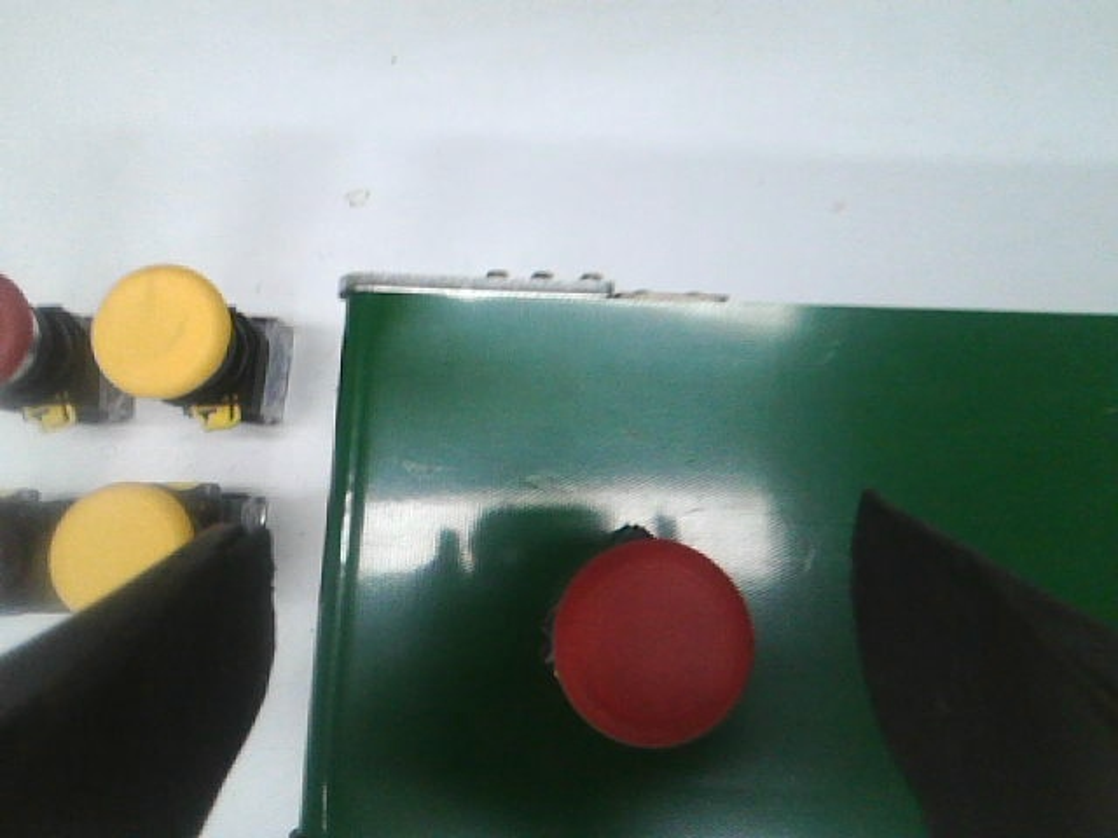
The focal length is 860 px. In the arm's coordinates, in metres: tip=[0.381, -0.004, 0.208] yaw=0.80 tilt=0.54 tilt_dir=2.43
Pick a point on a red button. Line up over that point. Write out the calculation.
Red button: at (650, 641)
Spot straight below the gripper: (558, 608)
Offset right in the picture ≈ 0.016 m
Offset up in the picture ≈ -0.005 m
Picture right, in the arm's axes = (cos(yaw), sin(yaw)) = (cos(0.80), sin(0.80)) = (0.697, 0.717)
Picture up, in the arm's axes = (-sin(yaw), cos(yaw)) = (-0.717, 0.697)
Move = offset right × picture right + offset up × picture up = 0.016 × (0.697, 0.717) + (-0.005) × (-0.717, 0.697) = (0.015, 0.008) m
Target = tip + move = (0.381, -0.004) + (0.015, 0.008) = (0.396, 0.004) m
Distance to move = √(0.015² + 0.008²) = 0.017 m
Lined up before the move (within 0.02 m)? 0.017 < 0.02, so yes
